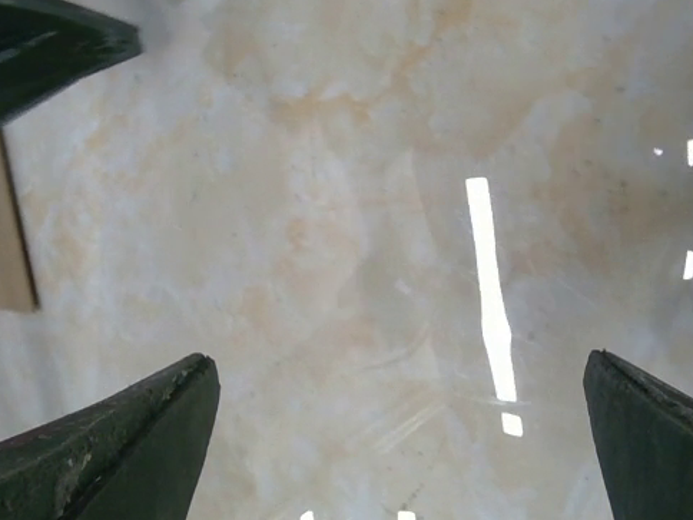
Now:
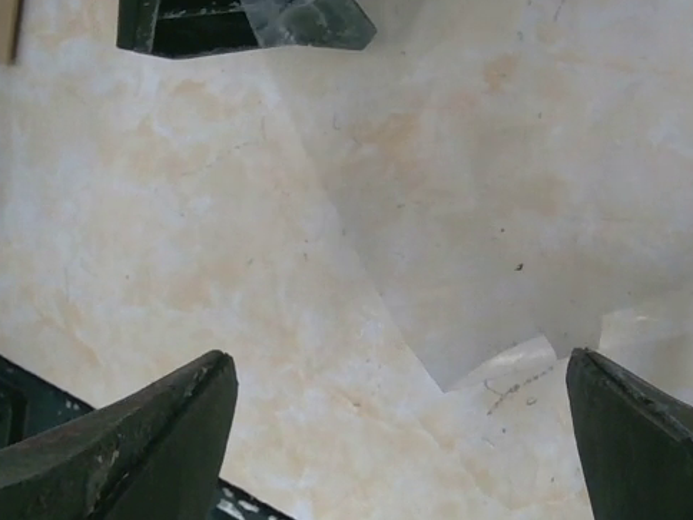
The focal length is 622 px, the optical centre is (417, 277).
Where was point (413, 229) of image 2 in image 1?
[291, 382]
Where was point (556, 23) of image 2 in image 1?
[316, 179]
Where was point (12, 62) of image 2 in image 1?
[37, 308]
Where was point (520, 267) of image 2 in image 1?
[369, 401]
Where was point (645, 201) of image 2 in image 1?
[429, 318]
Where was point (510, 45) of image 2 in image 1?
[295, 207]
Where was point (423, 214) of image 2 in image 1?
[293, 367]
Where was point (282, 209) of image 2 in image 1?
hidden
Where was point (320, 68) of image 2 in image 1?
[193, 262]
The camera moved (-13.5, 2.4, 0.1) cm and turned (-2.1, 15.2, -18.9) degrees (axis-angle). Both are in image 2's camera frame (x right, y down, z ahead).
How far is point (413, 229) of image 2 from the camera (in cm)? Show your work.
In image 1: (291, 382)
Lens distortion: small
With the camera's turn undone = (291, 382) rotated by (2.1, -15.2, 18.9) degrees = (81, 289)
Parallax in x = 81 - 413 = -332 px
Pixels from centre = 81 - 417 = -336 px
Depth = (focal length · move right - pixels from centre · move ahead) / parallax = (622 · (-13.5) - (-336) · 0.1) / (-332) = (-8397 - (-33.6)) / (-332) = -8363.4 / (-332) = 25.2 cm
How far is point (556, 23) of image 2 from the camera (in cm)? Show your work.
In image 1: (316, 179)
Lens distortion: small
With the camera's turn undone = (316, 179) rotated by (2.1, -15.2, 18.9) degrees = (182, 89)
Parallax in x = 182 - 556 = -374 px
Pixels from centre = 182 - 417 = -235 px
Depth = (focal length · move right - pixels from centre · move ahead) / parallax = (622 · (-13.5) - (-235) · 0.1) / (-374) = (-8397 - (-23.5)) / (-374) = -8373.5 / (-374) = 22.4 cm
